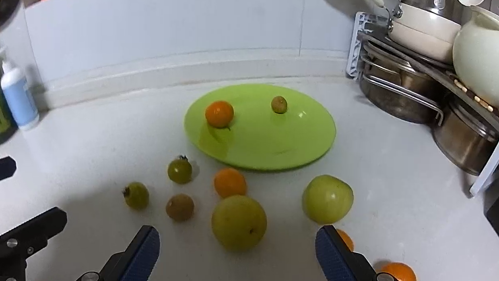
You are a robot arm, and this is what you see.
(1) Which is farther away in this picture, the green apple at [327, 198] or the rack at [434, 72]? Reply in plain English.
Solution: Of the green apple at [327, 198] and the rack at [434, 72], the camera is farther from the rack.
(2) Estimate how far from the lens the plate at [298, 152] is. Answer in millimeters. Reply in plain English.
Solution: From the viewpoint of this photo, the plate at [298, 152] is 305mm away.
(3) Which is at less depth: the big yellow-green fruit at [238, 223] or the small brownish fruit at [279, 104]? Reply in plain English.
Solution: Of the big yellow-green fruit at [238, 223] and the small brownish fruit at [279, 104], the one in front from the camera's view is the big yellow-green fruit.
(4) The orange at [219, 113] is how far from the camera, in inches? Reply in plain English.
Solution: Relative to the camera, the orange at [219, 113] sits at a depth of 13.1in.
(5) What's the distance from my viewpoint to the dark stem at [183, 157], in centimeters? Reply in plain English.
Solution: Along the camera's viewing axis, the dark stem at [183, 157] is 28.3cm out.
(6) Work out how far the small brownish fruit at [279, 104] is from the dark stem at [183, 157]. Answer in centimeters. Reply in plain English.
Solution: The actual distance between the small brownish fruit at [279, 104] and the dark stem at [183, 157] is close to 17.9cm.
